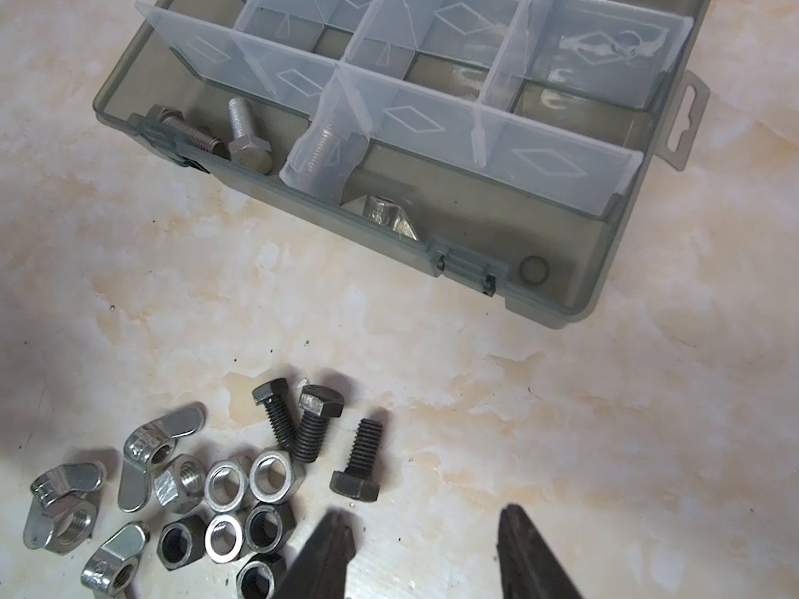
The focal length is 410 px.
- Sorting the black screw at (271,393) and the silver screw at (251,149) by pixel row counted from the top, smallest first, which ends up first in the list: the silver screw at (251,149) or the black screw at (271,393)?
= the silver screw
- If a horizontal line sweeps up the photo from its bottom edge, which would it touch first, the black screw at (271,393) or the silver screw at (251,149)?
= the black screw
